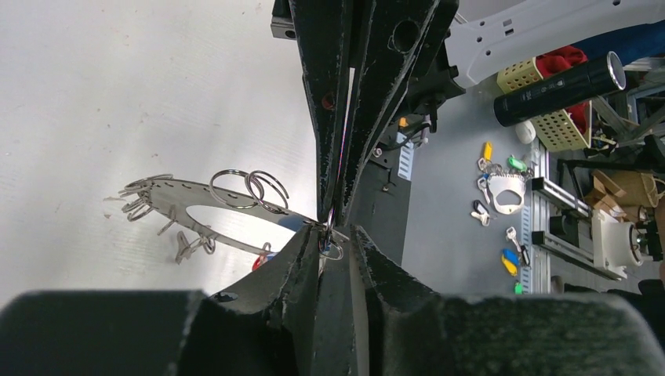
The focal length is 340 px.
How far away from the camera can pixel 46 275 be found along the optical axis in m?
0.28

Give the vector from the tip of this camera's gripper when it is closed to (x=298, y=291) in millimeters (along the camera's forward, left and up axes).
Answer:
(-72, 7, -4)

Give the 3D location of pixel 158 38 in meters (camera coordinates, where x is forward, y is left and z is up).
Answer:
(0.360, 0.191, 0.163)

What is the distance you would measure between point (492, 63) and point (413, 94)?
0.319 feet

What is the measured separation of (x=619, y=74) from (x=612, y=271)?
1.714 feet

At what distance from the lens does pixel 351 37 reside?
11.5cm

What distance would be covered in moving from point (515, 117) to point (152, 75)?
67.2 cm

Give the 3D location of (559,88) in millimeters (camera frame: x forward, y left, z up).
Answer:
(627, -414, 190)

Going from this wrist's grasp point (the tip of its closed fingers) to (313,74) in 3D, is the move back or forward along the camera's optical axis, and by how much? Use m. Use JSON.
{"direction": "back", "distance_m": 0.031}

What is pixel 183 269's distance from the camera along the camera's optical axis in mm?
336

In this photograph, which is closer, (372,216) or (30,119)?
(30,119)

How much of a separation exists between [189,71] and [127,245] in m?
0.20

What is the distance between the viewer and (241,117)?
1.309 ft

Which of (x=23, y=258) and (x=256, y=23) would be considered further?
(x=256, y=23)

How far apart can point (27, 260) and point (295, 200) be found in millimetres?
252

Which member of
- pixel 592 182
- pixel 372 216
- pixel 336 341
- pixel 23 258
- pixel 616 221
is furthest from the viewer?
pixel 592 182

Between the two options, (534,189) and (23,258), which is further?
(534,189)

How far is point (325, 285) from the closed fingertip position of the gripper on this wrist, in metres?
0.29

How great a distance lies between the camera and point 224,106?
390mm

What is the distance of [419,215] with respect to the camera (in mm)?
544

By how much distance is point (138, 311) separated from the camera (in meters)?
0.03

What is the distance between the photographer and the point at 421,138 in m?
0.57

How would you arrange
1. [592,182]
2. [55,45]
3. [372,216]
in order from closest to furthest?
[55,45]
[372,216]
[592,182]

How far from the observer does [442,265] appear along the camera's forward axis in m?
0.55

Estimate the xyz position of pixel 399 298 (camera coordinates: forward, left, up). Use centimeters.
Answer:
(7.1, -1.3, -2.3)

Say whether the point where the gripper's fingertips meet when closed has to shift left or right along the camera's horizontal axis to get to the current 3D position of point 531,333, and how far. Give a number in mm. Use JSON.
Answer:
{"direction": "right", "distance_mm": 19}

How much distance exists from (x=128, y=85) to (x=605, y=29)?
0.47 meters
